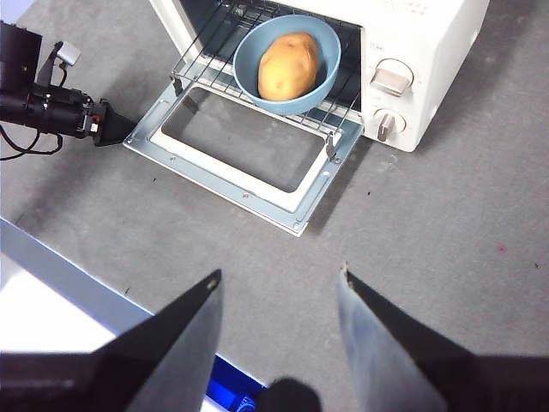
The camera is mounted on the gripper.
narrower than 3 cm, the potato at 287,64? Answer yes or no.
No

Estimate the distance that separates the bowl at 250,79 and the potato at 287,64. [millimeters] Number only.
64

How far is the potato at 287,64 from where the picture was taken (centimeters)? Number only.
41

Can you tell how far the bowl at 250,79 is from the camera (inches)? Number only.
18

